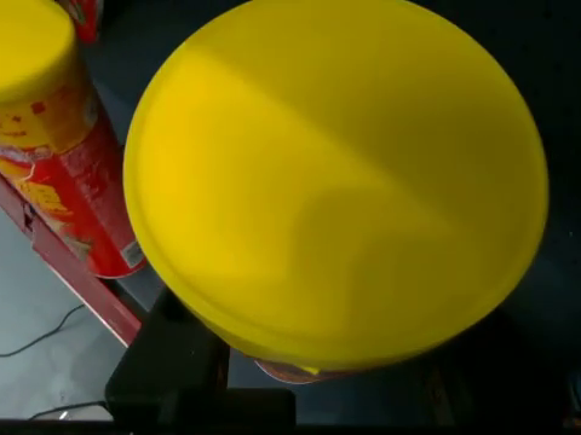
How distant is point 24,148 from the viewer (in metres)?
0.182

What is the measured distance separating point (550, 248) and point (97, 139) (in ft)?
1.289

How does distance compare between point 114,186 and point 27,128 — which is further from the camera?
point 114,186

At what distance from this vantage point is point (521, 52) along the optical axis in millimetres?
292

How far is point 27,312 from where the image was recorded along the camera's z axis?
1.123 m

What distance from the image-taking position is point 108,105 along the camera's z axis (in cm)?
43.9

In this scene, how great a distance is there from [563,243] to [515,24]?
203 millimetres

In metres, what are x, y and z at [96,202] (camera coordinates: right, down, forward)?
(-0.115, -0.009, 0.236)

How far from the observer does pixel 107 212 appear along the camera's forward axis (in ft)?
0.817

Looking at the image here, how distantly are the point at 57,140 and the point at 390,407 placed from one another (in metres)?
0.282

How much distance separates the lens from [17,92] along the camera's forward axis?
158mm

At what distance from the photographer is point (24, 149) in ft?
0.598

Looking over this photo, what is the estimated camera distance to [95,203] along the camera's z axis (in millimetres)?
236

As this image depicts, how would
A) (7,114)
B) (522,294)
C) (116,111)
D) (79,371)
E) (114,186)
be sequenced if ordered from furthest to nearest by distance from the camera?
(79,371) > (116,111) > (522,294) > (114,186) > (7,114)

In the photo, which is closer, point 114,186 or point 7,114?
point 7,114

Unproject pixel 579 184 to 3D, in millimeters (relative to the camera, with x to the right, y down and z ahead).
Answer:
(233, -27, 327)

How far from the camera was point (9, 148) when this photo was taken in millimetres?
181

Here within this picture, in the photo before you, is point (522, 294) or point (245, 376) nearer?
point (245, 376)

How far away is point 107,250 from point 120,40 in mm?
336

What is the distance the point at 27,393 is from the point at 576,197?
1.275 meters

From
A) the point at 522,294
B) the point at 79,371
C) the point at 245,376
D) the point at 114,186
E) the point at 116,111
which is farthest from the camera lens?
the point at 79,371

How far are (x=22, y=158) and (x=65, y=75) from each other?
0.159 ft

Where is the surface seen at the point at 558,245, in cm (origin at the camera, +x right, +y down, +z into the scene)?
(24.8, 2.6, 37.5)
